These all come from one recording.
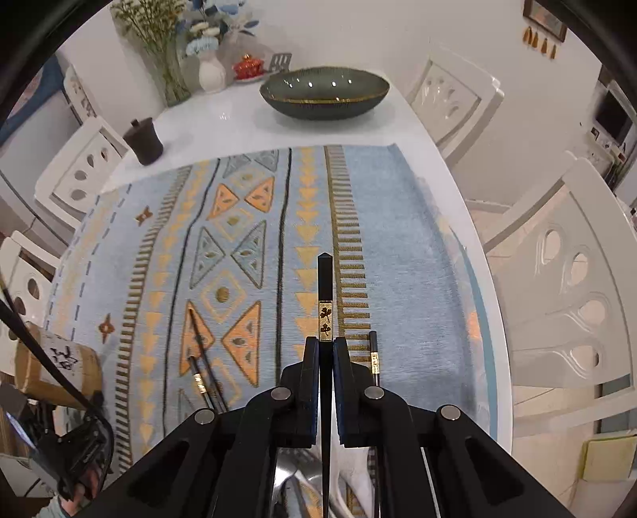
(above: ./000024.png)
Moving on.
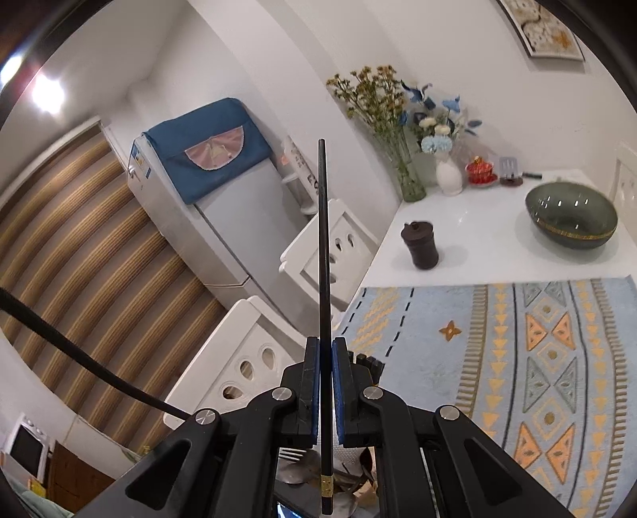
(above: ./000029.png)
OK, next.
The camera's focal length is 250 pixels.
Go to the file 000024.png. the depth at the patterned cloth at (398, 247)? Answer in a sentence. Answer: The patterned cloth at (398, 247) is at a depth of 26.6 centimetres.
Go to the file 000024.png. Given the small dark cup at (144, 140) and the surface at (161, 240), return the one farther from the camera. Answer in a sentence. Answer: As for the small dark cup at (144, 140) and the surface at (161, 240), the farther away is the small dark cup at (144, 140).
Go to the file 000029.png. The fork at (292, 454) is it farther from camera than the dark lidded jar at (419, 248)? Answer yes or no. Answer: No.
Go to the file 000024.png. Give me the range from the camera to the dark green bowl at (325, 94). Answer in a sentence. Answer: As far as I can tell, the dark green bowl at (325, 94) is 44.4 centimetres from the camera.
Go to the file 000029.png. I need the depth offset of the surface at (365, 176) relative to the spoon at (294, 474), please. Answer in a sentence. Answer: The range offset of the surface at (365, 176) beyond the spoon at (294, 474) is 59.3 centimetres.
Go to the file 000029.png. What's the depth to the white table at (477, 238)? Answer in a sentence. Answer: The range from the camera to the white table at (477, 238) is 51.6 centimetres.
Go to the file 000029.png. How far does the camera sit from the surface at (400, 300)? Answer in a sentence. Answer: The distance from the camera to the surface at (400, 300) is 51.1 centimetres.
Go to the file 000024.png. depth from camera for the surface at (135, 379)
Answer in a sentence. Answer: From where the picture was taken, the surface at (135, 379) is about 21.2 centimetres away.
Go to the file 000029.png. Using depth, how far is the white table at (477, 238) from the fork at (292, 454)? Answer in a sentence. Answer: In the real scene, the white table at (477, 238) and the fork at (292, 454) are separated by 59.7 centimetres, point to point.
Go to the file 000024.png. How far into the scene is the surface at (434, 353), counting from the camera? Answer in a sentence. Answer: The range from the camera to the surface at (434, 353) is 21.2 centimetres.
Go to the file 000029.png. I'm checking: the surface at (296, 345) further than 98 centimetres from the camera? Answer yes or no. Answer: No.
